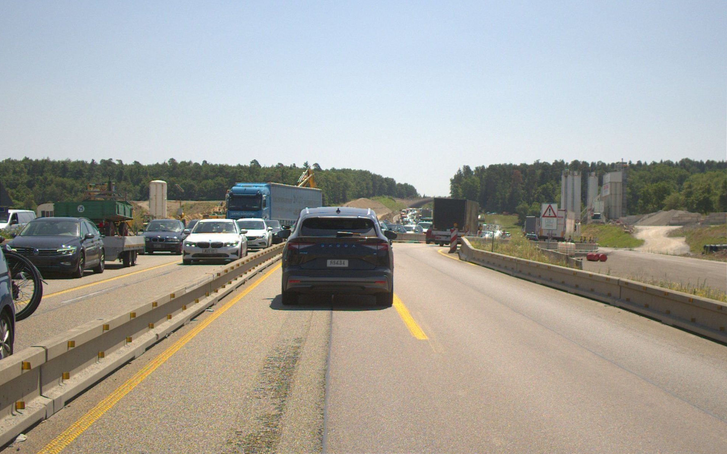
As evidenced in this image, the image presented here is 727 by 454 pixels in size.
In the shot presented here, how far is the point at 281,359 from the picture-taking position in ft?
43.9

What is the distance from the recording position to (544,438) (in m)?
8.95

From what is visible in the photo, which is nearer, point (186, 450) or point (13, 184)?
point (186, 450)

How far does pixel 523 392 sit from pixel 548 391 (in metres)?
0.30

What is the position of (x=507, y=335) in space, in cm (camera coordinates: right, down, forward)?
(184, 138, 1661)

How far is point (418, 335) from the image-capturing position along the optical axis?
1629 cm

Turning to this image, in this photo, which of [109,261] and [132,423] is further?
[109,261]

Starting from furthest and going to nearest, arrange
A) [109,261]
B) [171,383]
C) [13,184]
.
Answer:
[13,184], [109,261], [171,383]

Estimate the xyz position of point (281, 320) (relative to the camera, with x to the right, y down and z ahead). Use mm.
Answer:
(-1155, 1299, 18301)

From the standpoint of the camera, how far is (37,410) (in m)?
9.06

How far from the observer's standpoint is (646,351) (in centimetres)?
1534

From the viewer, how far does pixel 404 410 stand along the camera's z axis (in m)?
10.1

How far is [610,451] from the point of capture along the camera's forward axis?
866cm

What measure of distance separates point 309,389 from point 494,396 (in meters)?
1.60

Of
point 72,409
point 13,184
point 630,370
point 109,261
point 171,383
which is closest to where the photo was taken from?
point 72,409

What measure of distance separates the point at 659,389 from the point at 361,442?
4268 millimetres

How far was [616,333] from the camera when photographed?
17.8 metres

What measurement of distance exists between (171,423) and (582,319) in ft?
37.7

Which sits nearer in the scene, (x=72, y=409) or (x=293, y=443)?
(x=293, y=443)

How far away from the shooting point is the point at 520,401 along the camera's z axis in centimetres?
1077

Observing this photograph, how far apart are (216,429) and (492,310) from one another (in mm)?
12380

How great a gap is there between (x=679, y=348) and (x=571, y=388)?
15.1 feet

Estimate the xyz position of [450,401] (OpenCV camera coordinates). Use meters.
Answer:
(0.71, 1.41, 10.65)
